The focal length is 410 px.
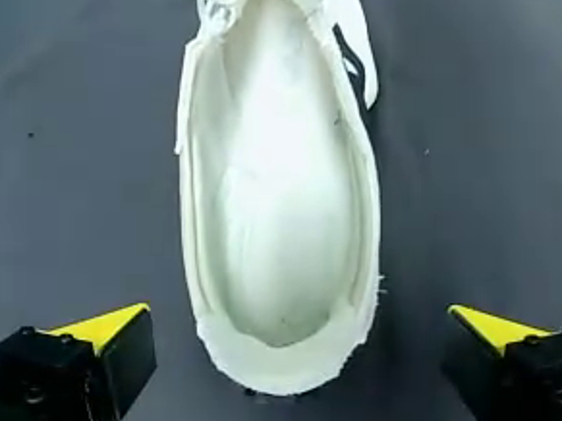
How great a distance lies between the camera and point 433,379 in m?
0.215

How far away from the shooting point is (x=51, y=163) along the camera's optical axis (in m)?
0.251

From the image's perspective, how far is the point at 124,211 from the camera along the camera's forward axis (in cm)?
24.2

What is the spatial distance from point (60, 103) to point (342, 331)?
9.91 inches

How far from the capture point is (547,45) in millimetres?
265

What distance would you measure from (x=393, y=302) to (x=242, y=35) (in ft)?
0.541

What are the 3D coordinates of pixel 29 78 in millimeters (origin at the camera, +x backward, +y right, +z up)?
(-267, -201, 97)

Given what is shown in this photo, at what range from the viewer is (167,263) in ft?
0.770

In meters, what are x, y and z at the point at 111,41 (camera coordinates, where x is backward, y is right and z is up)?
(-0.272, -0.131, 0.124)

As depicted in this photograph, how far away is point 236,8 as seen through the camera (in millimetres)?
149

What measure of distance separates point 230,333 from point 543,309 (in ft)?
0.680

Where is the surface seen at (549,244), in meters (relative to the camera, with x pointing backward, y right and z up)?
(-0.230, 0.177, -0.028)

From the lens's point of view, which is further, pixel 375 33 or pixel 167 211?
pixel 375 33

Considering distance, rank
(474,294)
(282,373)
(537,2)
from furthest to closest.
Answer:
(537,2)
(474,294)
(282,373)

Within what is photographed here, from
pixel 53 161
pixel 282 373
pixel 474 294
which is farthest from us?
pixel 53 161

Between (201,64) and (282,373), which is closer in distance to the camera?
(282,373)

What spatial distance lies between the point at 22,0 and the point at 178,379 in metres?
0.348

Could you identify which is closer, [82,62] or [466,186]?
[466,186]

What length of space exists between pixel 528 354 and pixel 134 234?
220 mm

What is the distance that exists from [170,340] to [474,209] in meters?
0.200

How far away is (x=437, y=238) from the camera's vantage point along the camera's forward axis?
0.767 ft

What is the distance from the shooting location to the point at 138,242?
0.781 feet

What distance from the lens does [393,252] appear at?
0.233 m
